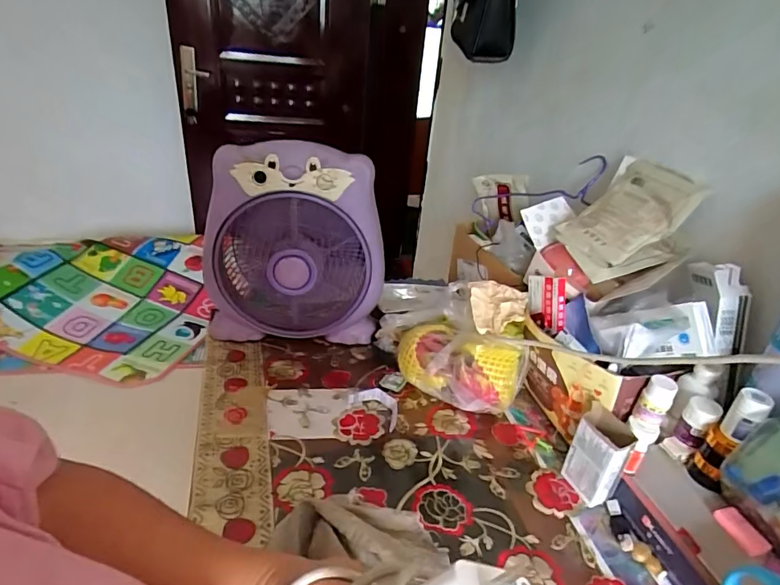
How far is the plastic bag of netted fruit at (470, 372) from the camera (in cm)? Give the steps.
Edges: (397, 348), (520, 386)
Actual span ≈ 21.3 cm
Apparent span = √((520 − 397)² + (386 − 348)²) = 129 px
Focal length ≈ 470 px
Distance from the camera = focal length × actual span ÷ apparent span = 470 × 21.3 ÷ 129 = 77.6 cm
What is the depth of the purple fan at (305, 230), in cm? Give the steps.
Edges: (294, 140), (294, 338)
Actual span ≈ 36.9 cm
Apparent span = 338 − 140 = 198 px
Distance from the camera = focal length × actual span ÷ apparent span = 470 × 36.9 ÷ 198 = 87.6 cm
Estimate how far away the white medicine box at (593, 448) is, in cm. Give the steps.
Edges: (614, 415), (580, 498)
Actual span ≈ 12.2 cm
Apparent span = √((614 − 580)² + (498 − 415)²) = 90 px
Distance from the camera = focal length × actual span ÷ apparent span = 470 × 12.2 ÷ 90 = 63.7 cm
